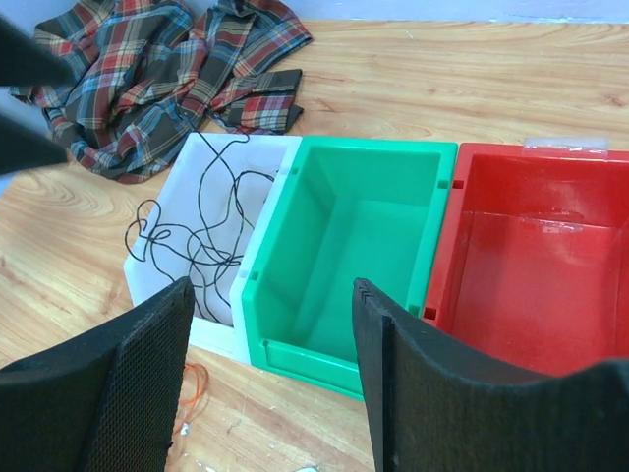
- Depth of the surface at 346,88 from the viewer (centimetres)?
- 46.6 cm
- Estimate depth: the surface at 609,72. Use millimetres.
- 372 mm
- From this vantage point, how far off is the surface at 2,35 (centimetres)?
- 23.6 cm
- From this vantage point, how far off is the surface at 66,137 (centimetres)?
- 55.1 cm
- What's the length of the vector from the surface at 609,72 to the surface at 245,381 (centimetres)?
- 40.7 cm
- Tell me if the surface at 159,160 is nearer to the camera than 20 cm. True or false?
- False
